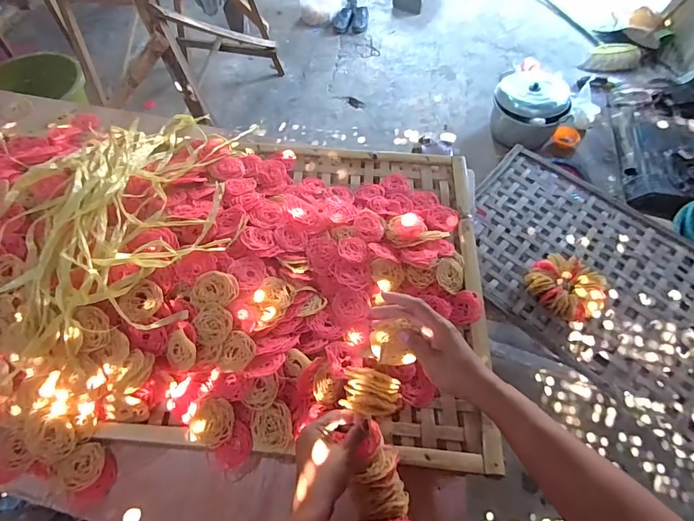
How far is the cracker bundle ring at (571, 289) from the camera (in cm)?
114.8
